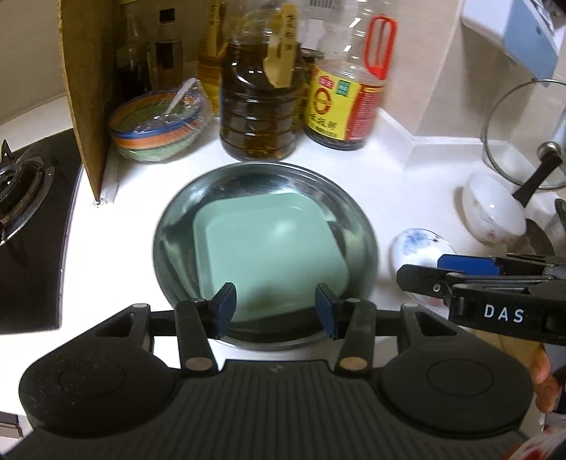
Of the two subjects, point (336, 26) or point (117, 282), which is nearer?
point (117, 282)

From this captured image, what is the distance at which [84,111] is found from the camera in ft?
0.713

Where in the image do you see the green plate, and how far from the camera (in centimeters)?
(270, 253), 26.6 centimeters

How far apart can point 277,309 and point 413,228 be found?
18.7cm

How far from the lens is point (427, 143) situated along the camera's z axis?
0.360m

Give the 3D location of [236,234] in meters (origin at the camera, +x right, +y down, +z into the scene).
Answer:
(-0.042, 0.011, 0.276)

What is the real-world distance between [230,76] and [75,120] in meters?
0.181

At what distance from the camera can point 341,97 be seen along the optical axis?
329mm

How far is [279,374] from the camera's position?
57 mm

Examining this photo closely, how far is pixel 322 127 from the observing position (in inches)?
14.79

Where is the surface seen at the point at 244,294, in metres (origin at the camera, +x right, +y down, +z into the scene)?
(-0.028, 0.063, 0.232)

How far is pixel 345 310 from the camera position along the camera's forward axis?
102 millimetres

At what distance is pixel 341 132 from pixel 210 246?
25.4 cm

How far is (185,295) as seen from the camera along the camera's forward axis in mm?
202

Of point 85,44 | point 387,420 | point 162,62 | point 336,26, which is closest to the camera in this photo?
point 387,420

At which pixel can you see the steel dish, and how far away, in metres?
[357, 219], 0.265 metres

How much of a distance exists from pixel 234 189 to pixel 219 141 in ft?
0.441

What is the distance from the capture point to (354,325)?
8.1 centimetres
